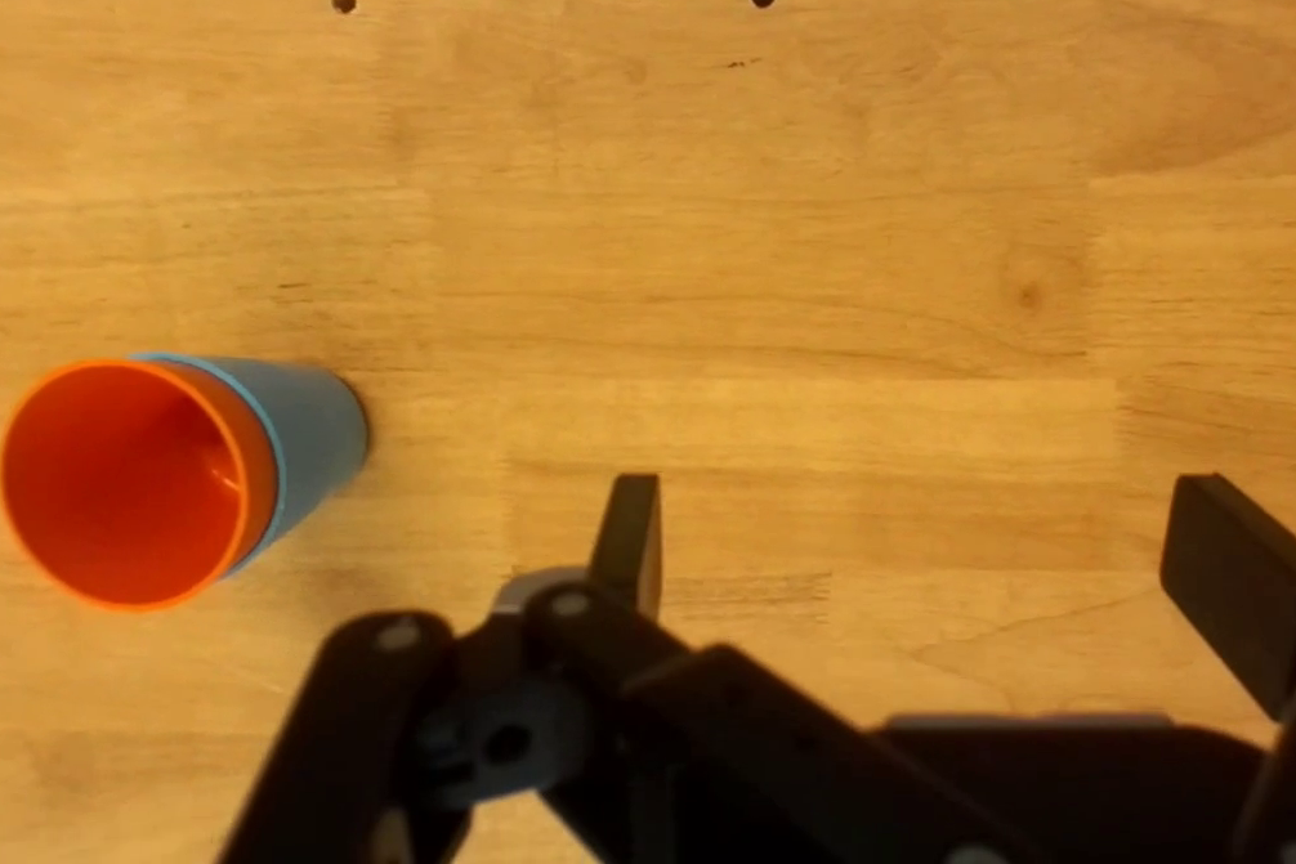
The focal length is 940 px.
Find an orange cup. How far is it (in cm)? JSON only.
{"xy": [125, 484], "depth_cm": 33.4}
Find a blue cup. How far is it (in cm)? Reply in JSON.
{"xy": [312, 424], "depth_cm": 33.0}
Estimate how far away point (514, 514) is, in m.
0.38
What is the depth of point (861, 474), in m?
0.37
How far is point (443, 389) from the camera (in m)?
0.38
